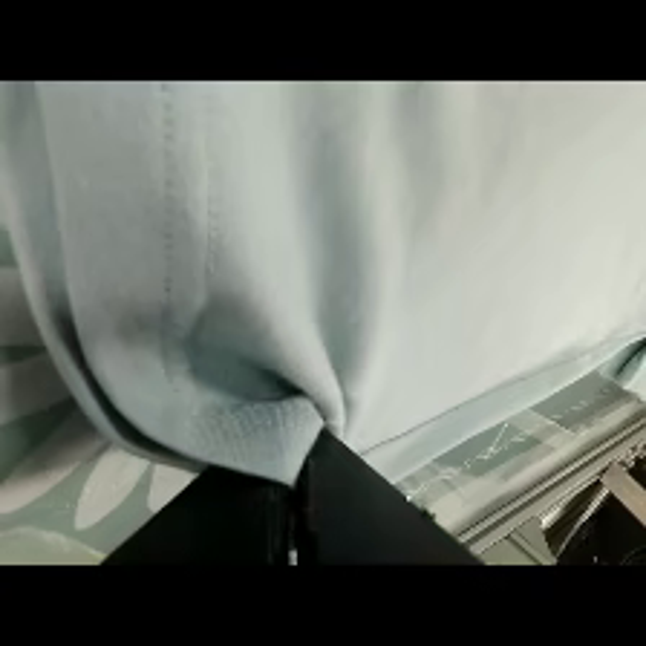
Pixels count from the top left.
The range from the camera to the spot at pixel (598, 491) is 556 mm.
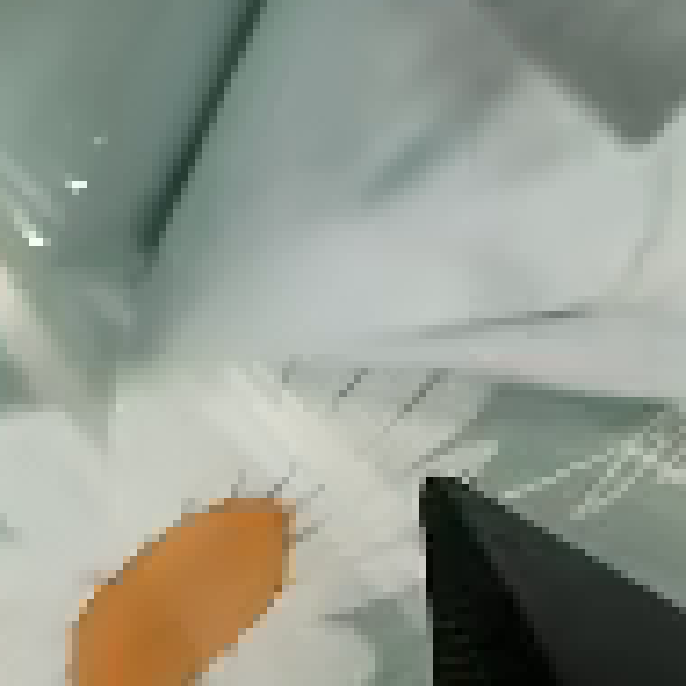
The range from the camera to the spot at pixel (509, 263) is 249 mm.
